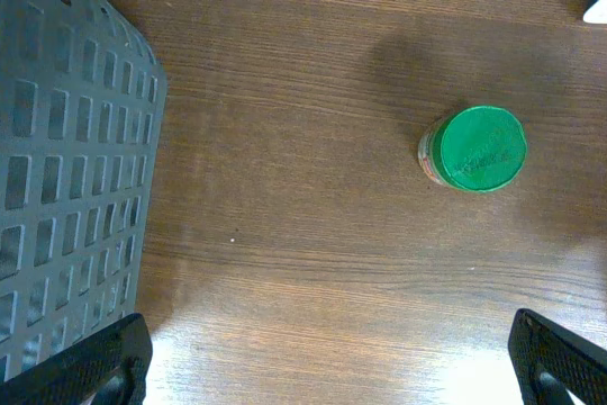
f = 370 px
left or right: which way does the green lid go to reach the grey basket at (70, 80)?
Answer:
left
Is a finger opening of 0.04 m wide enough for the green lid? (yes/no)
Answer:
no
In this photo, which way must the grey basket at (70, 80) travel vertically to reach the green lid: up or down?
Answer:
down
